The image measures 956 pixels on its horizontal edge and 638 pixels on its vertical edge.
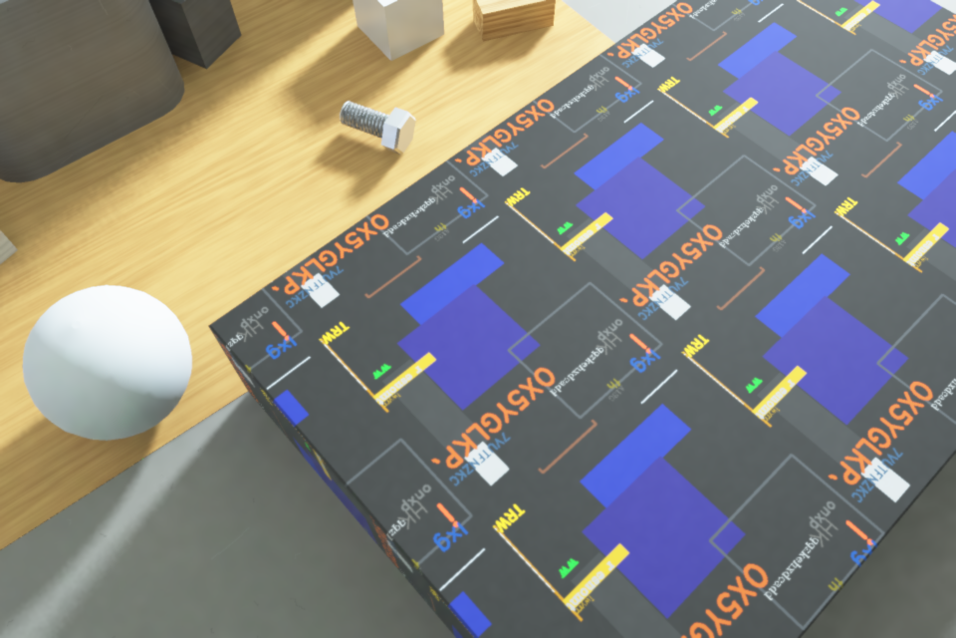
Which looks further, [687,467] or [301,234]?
[301,234]

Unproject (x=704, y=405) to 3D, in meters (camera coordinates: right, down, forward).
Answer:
(0.074, 0.028, 0.259)

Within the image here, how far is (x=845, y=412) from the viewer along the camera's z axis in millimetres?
257

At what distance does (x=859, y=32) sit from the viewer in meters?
0.35

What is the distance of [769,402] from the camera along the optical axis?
0.26 meters

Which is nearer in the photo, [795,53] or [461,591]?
[461,591]

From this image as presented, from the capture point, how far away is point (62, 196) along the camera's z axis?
0.38 m

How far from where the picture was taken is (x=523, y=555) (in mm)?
235

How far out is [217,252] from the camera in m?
0.36

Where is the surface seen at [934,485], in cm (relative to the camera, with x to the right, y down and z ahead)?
(17.2, 6.3, 30.1)

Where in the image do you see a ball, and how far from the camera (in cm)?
[107,363], 27.2 cm

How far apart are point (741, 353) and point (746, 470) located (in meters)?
0.04

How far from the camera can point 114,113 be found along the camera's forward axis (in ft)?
1.25

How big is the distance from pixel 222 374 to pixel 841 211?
250 millimetres

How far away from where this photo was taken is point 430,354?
0.27 metres

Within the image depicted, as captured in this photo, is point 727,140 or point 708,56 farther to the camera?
point 708,56

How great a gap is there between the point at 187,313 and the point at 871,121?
0.29m

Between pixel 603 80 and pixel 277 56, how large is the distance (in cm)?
18.5
